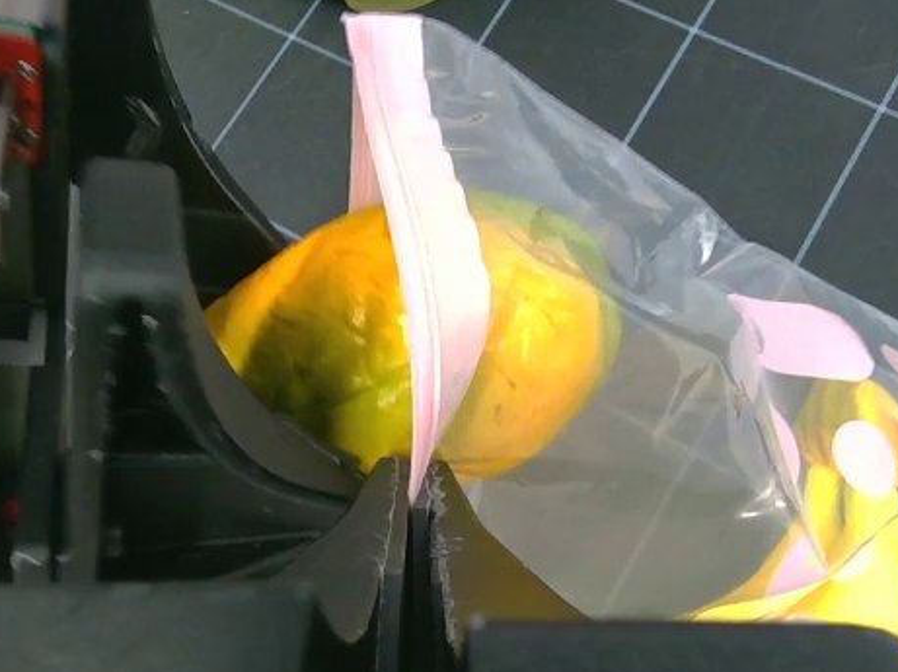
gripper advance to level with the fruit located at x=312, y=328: 0.021 m.
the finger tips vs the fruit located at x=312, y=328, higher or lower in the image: Lower.
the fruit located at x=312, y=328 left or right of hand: Left.
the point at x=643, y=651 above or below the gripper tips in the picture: Below.
